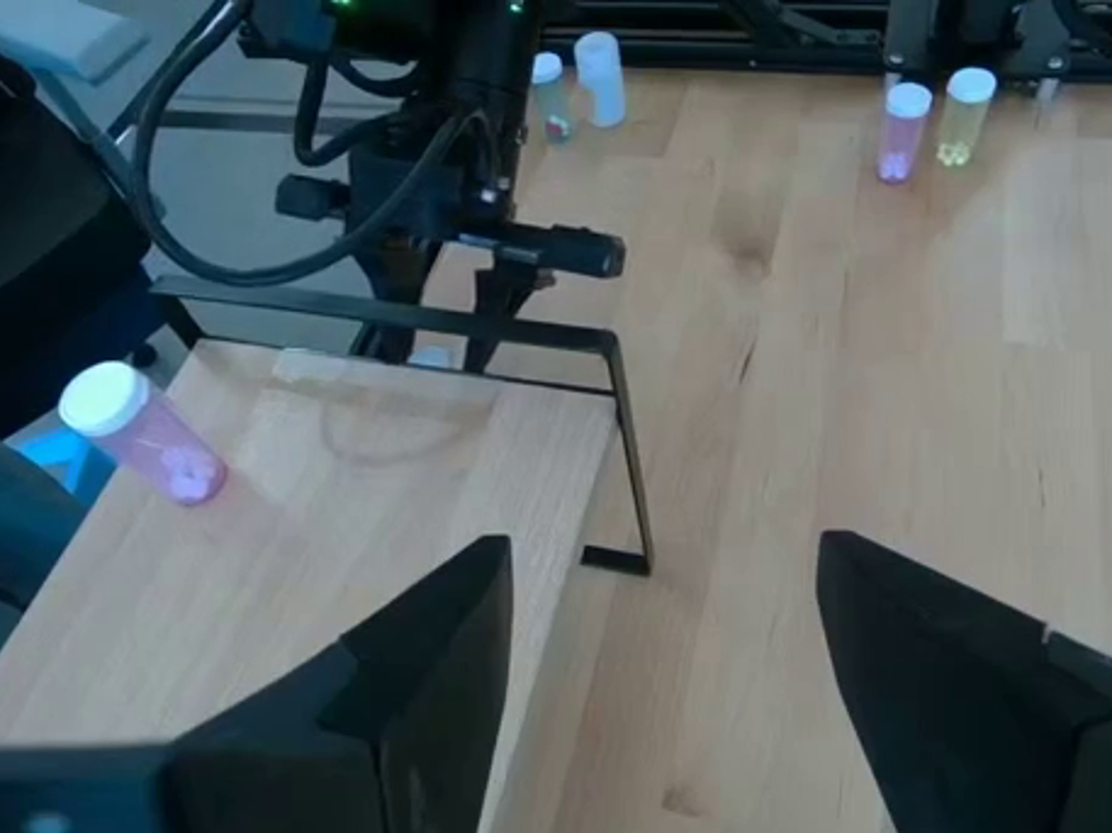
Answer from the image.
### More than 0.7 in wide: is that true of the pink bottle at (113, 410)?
yes

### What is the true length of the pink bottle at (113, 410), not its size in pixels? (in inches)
2.6 in

